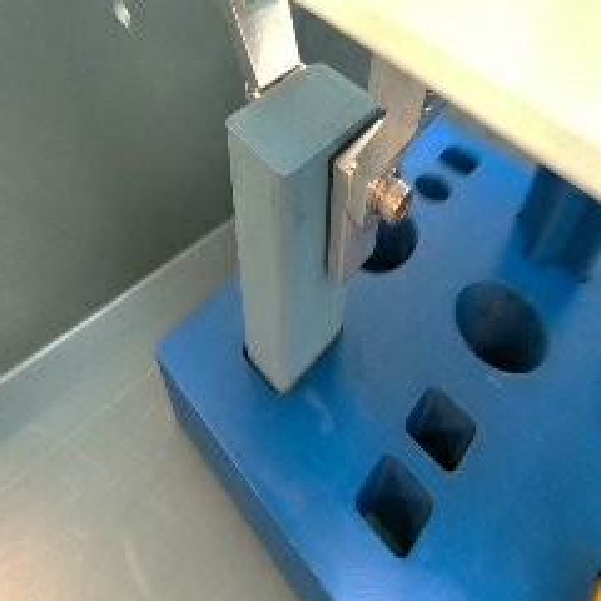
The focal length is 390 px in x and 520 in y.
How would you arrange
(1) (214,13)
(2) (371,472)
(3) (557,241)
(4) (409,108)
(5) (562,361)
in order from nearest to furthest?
(4) (409,108)
(2) (371,472)
(5) (562,361)
(3) (557,241)
(1) (214,13)

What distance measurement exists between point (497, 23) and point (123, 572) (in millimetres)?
205

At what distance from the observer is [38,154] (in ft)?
0.684

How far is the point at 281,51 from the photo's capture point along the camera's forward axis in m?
0.125

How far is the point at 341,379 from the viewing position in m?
0.172

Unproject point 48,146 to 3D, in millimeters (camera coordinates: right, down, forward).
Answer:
(-137, -63, 210)

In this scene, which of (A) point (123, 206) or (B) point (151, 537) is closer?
(B) point (151, 537)

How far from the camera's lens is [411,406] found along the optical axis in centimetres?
16.5

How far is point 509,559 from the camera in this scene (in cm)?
13.6

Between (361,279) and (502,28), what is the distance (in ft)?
0.457

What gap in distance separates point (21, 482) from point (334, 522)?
0.165 metres

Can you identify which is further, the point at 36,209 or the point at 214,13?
the point at 214,13

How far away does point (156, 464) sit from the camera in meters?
0.203

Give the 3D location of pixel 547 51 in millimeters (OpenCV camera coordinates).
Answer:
(40, -30, 63)

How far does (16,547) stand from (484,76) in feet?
0.764

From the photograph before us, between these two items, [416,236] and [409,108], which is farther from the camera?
[416,236]

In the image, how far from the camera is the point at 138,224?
0.256 metres

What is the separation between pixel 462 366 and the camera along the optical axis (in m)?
0.176

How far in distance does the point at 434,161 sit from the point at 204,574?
0.224m

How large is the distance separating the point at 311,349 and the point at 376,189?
0.238 ft

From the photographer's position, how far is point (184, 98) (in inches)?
9.81

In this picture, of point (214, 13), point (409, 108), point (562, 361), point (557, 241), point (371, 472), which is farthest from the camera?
point (214, 13)

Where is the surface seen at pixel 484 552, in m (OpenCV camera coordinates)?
(0.065, 0.067, 0.137)
